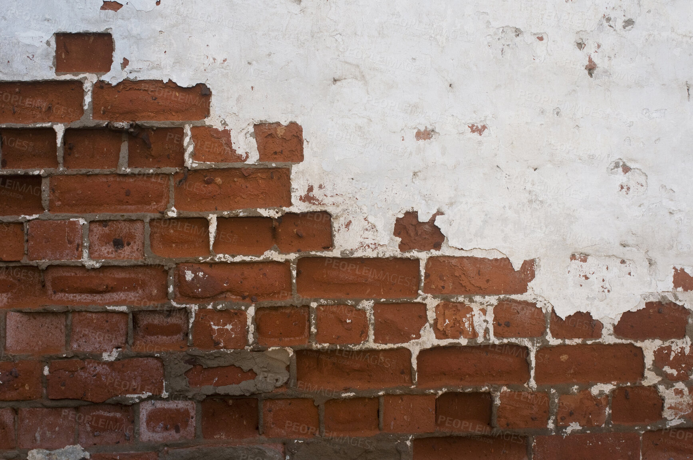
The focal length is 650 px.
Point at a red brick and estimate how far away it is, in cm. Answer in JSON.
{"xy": [106, 284], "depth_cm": 120.6}
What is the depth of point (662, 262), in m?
1.266
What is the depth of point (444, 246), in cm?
123.3
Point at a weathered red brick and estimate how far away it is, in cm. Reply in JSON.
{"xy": [150, 102], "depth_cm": 120.8}
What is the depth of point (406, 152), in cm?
122.9
